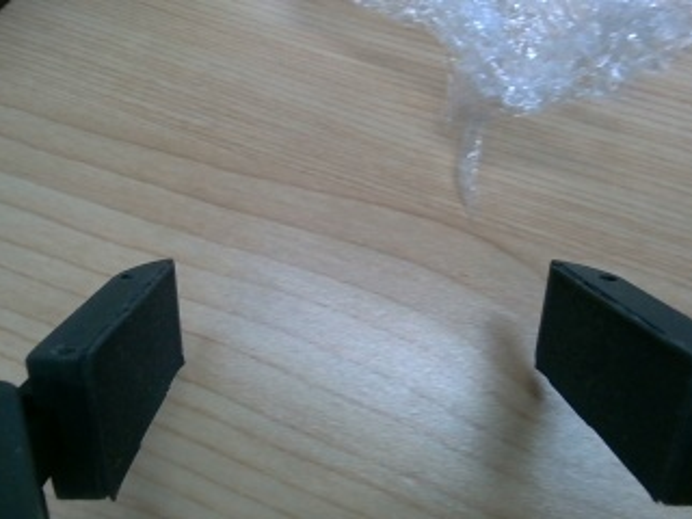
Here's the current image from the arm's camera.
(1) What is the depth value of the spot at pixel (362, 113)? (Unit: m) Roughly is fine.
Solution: 0.14 meters
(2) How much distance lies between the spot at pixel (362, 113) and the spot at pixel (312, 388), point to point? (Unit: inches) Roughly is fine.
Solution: 3 inches
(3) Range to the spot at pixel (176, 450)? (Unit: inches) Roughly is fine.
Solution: 4 inches
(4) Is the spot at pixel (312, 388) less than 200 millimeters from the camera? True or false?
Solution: true
